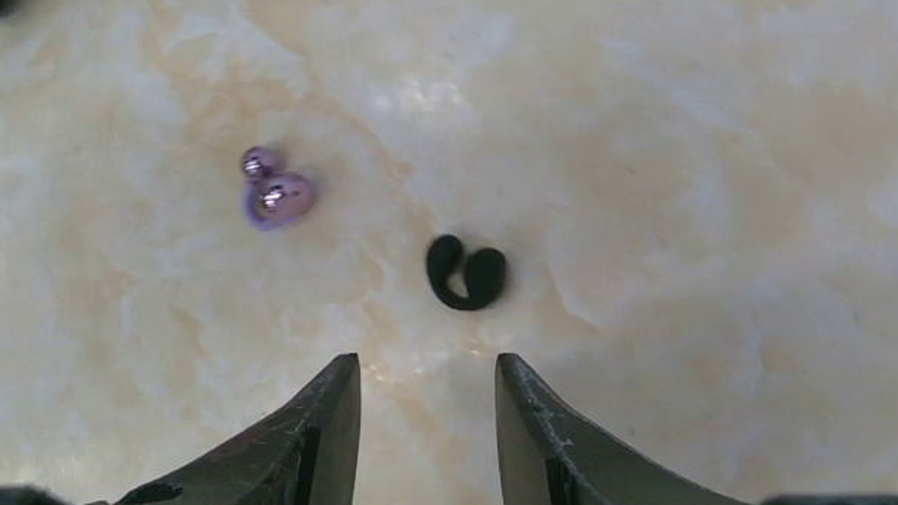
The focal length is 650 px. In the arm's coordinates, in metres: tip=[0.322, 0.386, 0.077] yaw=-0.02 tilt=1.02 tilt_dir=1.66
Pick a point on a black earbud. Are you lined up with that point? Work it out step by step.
Black earbud: pixel (486, 262)
Going straight down, the gripper lands at: (463, 371)
Error right in the picture ≈ 0.008 m
Error up in the picture ≈ 0.034 m
Picture right, in the arm's axes = (cos(yaw), sin(yaw)) = (cos(-0.02), sin(-0.02)) = (1.000, -0.020)
Picture up, in the arm's axes = (-sin(yaw), cos(yaw)) = (0.020, 1.000)
Move = error right × picture right + error up × picture up = 0.008 × (1.000, -0.020) + 0.034 × (0.020, 1.000) = (0.009, 0.034) m
New position = tip + move = (0.322, 0.386) + (0.009, 0.034) = (0.331, 0.420) m
Distance to move = √(0.009² + 0.034²) = 0.035 m
Lined up (within 0.02 m)? 0.035 ≥ 0.02, so no
